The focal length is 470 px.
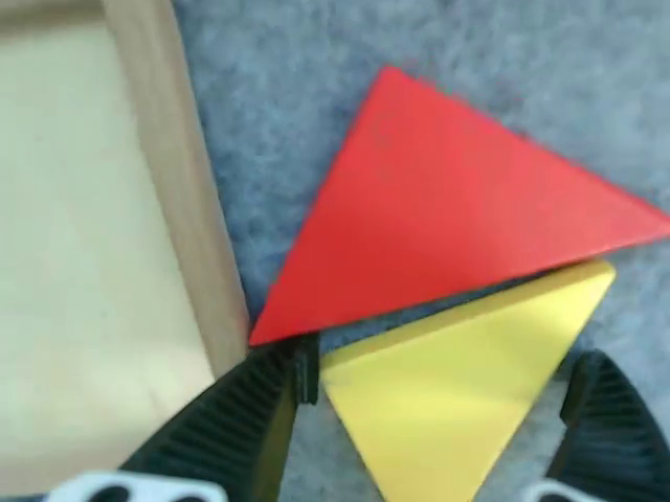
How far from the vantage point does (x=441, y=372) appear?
111mm

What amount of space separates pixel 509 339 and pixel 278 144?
0.220ft

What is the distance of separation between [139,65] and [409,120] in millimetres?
53

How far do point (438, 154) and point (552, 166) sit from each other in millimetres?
22

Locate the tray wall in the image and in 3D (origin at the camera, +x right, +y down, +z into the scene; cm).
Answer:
[179,209], at (-3.5, -0.9, 10.0)

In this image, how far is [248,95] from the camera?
100 mm

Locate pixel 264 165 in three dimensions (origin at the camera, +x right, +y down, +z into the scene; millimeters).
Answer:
(-18, -19, 105)

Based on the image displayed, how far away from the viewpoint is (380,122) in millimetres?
93

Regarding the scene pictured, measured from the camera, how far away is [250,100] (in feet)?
0.329

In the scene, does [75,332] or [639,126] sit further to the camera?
[75,332]

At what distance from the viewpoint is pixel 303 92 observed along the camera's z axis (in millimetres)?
99

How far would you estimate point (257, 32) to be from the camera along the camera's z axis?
0.096 meters

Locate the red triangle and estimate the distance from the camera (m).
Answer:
(450, 220), 0.097 m

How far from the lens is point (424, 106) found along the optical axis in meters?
0.091

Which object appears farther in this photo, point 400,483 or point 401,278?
point 400,483

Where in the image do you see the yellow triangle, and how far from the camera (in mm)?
[461,392], 112 mm

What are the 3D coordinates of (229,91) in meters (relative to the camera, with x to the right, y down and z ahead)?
(-0.025, -0.034, 0.100)

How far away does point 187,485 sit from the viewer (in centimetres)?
7.3

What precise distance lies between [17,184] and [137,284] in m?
0.035
